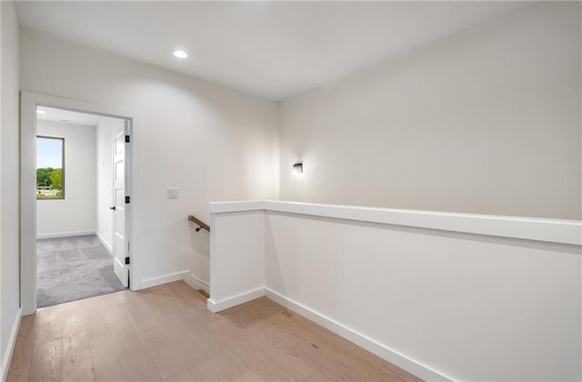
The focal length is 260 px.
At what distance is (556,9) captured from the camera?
198 cm

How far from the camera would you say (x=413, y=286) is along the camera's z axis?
1.70 m

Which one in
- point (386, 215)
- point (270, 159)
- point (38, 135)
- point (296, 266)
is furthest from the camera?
point (38, 135)

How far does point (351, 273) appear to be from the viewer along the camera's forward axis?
2.04 meters

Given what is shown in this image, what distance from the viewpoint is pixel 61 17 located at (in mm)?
2217

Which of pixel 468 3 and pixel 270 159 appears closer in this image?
pixel 468 3

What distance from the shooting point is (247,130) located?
157 inches

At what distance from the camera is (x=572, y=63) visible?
6.29 ft

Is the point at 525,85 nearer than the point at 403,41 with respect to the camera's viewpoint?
Yes

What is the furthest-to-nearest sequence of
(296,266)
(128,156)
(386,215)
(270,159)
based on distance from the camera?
(270,159) → (128,156) → (296,266) → (386,215)

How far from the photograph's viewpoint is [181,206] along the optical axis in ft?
10.8

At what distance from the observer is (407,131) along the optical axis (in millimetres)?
2812

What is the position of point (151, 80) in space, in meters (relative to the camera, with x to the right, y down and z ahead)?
(-1.64, -1.30, 3.05)

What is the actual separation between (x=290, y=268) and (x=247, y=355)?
848 mm

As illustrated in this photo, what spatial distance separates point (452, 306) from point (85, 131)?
7755mm

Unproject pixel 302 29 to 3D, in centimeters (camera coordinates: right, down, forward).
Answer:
(10, -148, 238)

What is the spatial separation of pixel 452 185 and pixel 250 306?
230cm

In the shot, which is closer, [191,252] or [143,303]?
[143,303]

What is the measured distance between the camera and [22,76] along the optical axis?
7.70 ft

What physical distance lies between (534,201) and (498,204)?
8.8 inches

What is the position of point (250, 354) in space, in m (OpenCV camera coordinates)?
(-0.29, 1.18, 1.88)

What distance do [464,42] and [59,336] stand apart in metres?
4.30

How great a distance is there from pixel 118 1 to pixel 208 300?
8.74 feet
